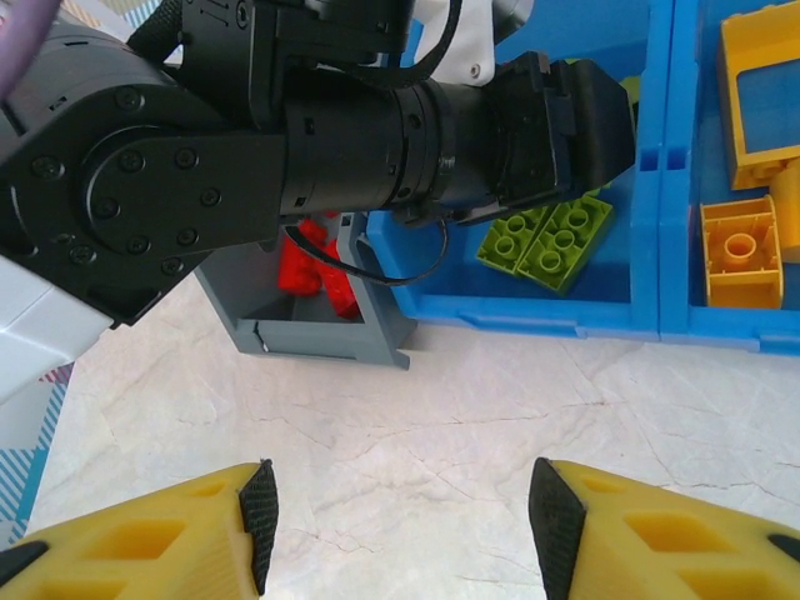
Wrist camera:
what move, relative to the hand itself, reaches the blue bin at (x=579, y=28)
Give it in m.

right: 0.129 m, up: 0.094 m and forward: 0.331 m

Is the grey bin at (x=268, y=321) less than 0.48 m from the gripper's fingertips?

yes

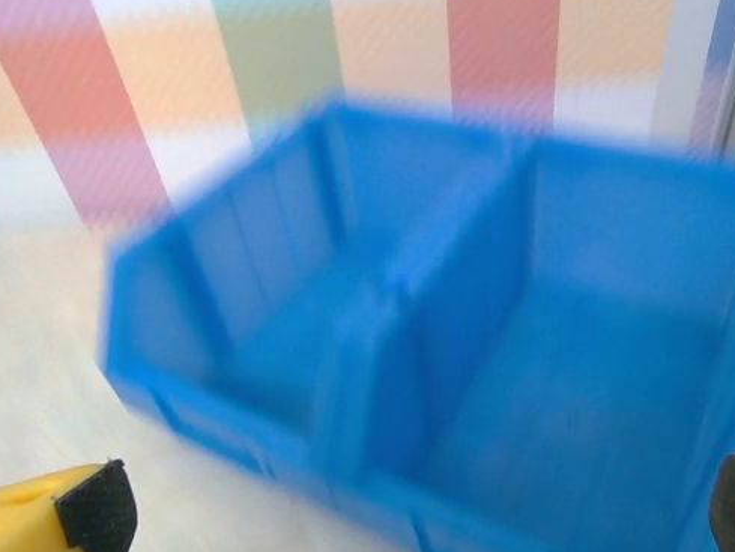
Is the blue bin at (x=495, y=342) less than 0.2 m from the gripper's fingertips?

no

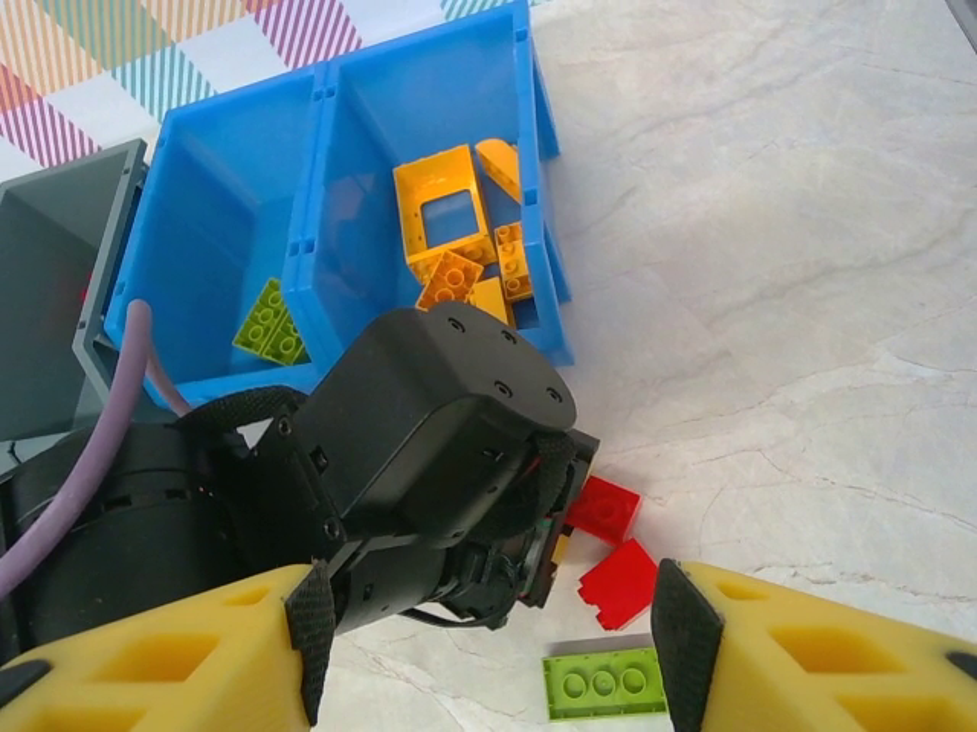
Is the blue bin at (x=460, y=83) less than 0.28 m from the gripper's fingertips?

no

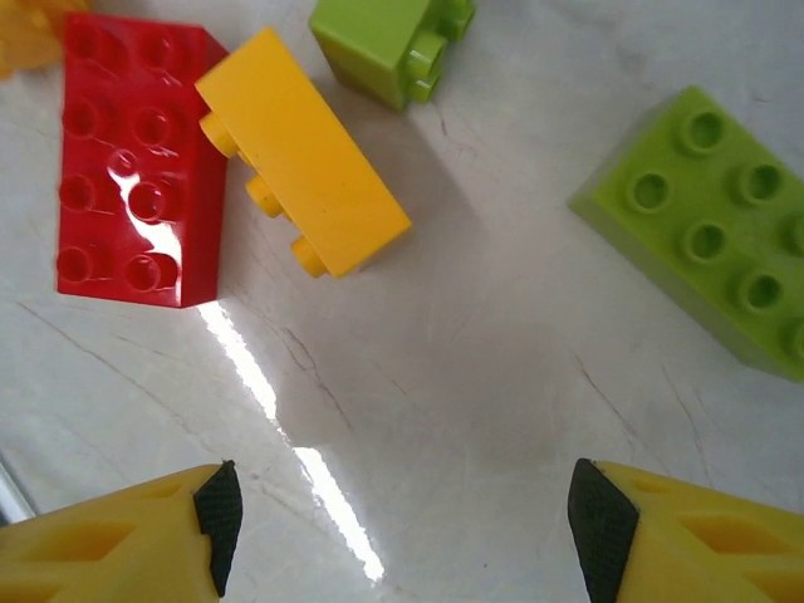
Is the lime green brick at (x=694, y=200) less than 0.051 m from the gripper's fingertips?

no

